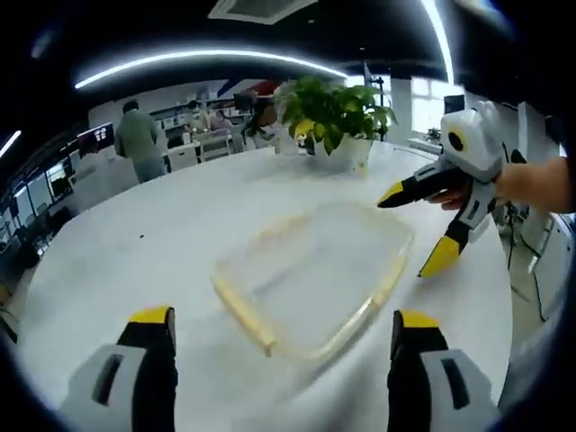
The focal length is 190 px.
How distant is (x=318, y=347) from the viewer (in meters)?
0.14

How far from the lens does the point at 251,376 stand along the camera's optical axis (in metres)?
0.12

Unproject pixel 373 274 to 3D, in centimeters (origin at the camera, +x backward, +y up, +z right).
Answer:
(-20.6, -6.2, 10.6)

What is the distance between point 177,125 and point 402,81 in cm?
621.2

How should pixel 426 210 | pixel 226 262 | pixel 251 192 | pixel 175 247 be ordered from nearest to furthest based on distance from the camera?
pixel 226 262 → pixel 175 247 → pixel 426 210 → pixel 251 192

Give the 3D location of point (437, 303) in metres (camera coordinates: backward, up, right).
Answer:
(-0.150, -0.092, 0.175)

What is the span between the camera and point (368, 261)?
228 millimetres

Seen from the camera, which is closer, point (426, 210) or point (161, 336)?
point (161, 336)

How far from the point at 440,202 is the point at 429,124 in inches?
203.24

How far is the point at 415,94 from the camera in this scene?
3172mm

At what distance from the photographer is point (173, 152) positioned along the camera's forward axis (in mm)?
2210

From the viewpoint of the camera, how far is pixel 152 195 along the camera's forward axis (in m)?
0.52

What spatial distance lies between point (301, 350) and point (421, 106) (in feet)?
18.25

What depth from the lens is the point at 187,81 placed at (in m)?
3.79

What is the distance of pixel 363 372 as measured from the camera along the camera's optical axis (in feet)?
0.36

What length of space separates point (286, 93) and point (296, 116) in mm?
87

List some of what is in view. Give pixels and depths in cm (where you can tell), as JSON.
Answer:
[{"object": "white table", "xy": [135, 234], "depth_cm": 31.2}, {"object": "potted green plant", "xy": [335, 108], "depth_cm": 44.1}, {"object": "clear plastic container", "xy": [310, 270]}]
